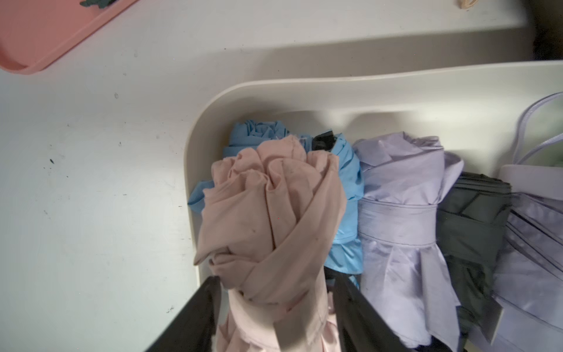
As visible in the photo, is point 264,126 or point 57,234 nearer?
point 264,126

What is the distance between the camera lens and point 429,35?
0.600 feet

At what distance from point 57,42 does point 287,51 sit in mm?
241

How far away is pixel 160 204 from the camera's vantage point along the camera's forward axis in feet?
0.702

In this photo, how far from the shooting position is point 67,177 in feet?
0.719

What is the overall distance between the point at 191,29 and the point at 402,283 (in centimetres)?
27.5

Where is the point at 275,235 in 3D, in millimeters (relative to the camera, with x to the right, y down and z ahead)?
(-1, 27, 90)

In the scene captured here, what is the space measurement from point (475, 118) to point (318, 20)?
0.558 feet

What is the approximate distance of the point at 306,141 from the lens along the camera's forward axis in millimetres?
144

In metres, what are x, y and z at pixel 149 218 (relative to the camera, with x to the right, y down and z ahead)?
(-0.141, 0.047, 0.216)

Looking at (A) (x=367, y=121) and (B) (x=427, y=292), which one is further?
(A) (x=367, y=121)

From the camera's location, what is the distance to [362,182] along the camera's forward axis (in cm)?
14.4

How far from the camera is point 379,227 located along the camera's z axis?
0.142m

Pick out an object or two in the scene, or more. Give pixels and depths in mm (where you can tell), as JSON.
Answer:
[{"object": "blue umbrella", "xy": [346, 188]}, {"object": "lavender umbrella", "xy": [402, 198], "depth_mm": 137}, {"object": "storage box", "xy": [335, 82]}, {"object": "pink umbrella", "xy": [274, 213]}]

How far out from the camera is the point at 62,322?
0.235m

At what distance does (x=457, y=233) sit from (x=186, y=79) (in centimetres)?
27.4

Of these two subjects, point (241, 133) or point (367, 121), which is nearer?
point (241, 133)

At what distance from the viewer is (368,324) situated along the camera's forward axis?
64 millimetres
